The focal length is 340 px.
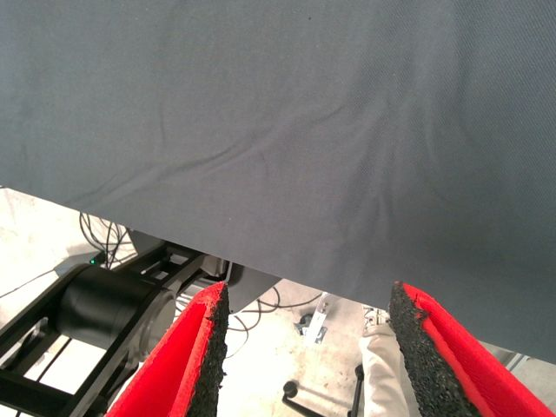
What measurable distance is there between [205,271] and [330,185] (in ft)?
2.412

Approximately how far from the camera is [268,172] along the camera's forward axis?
23.3 centimetres

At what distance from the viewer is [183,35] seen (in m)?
0.207

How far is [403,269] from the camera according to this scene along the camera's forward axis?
0.240m

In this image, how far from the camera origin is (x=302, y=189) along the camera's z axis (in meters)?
0.233

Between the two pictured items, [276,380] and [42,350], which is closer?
[42,350]

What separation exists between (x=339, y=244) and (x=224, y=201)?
0.090 meters

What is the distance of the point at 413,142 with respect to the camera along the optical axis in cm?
20.4

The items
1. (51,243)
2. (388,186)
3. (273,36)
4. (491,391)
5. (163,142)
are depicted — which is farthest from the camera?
(51,243)

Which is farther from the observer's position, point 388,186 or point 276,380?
point 276,380

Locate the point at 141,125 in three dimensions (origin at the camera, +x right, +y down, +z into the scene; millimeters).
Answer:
(-99, -64, 238)

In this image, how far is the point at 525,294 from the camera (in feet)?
0.743

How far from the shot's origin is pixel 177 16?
0.667ft

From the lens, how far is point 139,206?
268mm

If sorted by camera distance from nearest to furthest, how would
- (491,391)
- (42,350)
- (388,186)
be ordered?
(491,391)
(388,186)
(42,350)

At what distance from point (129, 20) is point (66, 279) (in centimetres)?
47.9

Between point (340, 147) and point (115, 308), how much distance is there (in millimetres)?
478

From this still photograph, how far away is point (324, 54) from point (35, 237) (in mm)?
2001

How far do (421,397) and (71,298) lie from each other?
1.949 feet

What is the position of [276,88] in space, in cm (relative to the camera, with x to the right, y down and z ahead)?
(-0.2, -7.9, 20.9)

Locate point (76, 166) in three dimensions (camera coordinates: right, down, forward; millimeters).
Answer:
(-162, -38, 264)

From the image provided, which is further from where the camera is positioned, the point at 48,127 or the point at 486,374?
the point at 48,127

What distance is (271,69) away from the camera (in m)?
0.205
